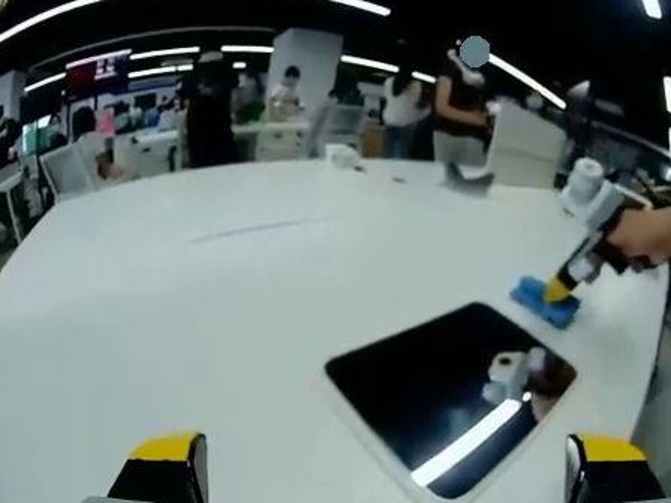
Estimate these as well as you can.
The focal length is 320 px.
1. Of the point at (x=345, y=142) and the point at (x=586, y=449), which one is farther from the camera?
point at (x=345, y=142)
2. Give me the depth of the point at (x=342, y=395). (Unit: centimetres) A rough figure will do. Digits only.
23
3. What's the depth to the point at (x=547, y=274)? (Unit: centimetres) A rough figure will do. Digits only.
48
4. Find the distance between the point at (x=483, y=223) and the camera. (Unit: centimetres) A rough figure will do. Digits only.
69
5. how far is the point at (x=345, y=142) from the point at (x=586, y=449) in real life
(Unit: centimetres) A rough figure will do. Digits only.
320
